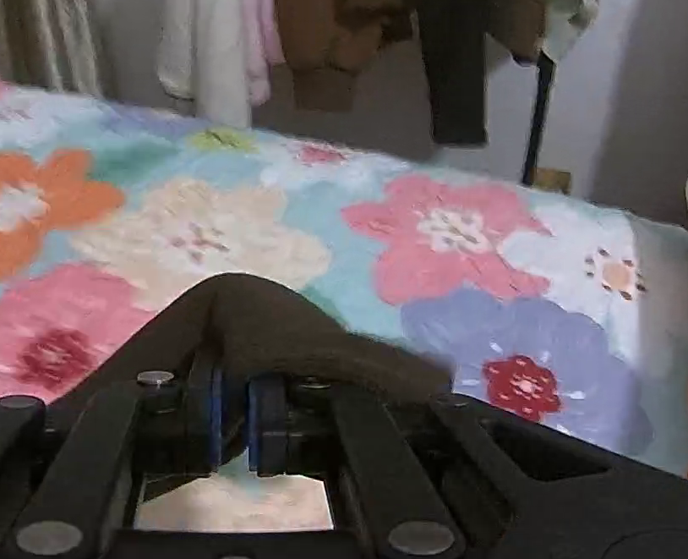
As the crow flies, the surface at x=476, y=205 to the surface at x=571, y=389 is 17.9 centimeters.
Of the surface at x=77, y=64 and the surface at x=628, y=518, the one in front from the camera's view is the surface at x=628, y=518.
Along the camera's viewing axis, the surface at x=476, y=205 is 46.1 centimeters out.
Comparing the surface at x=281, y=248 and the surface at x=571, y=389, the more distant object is the surface at x=281, y=248.
